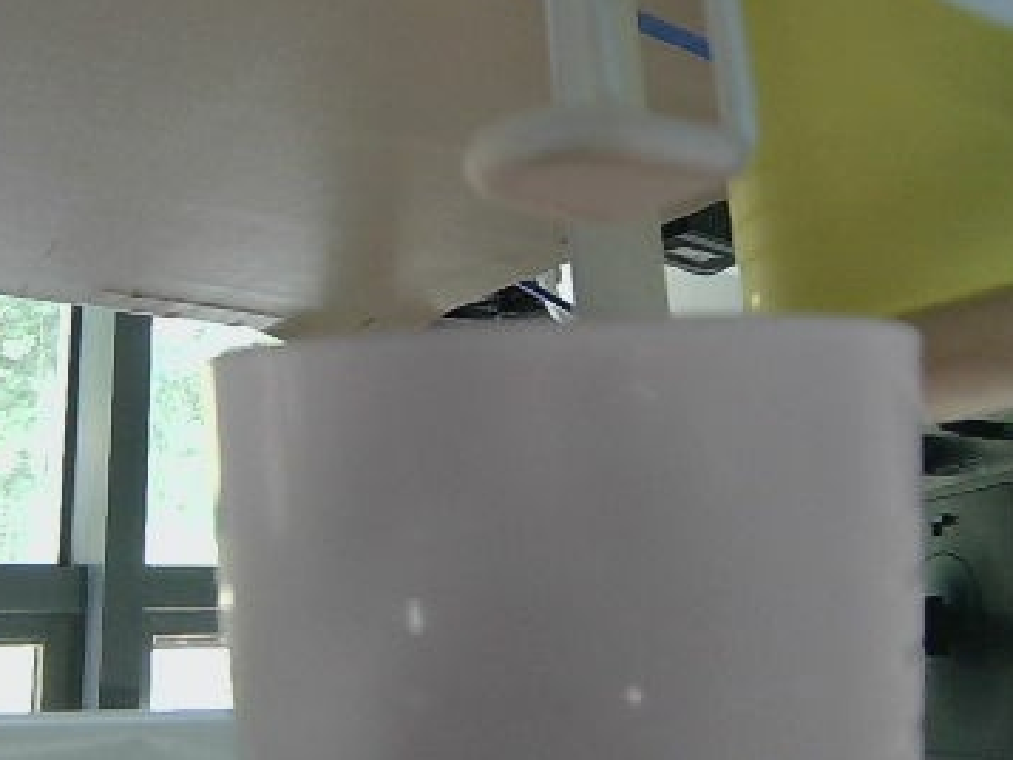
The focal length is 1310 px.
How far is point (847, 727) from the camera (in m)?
0.10
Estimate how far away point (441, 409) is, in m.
0.09
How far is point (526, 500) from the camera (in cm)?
8.9
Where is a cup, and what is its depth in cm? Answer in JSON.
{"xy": [577, 585], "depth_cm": 8.9}
